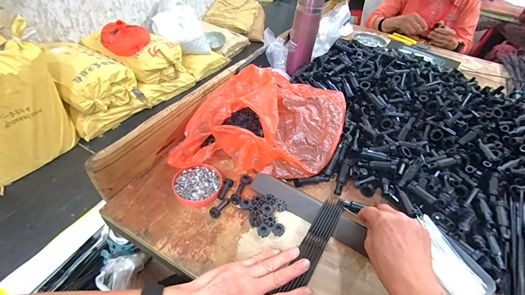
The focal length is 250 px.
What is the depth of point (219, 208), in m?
0.404
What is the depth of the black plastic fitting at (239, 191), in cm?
44.2
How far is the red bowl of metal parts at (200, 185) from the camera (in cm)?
43.7
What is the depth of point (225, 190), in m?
0.435
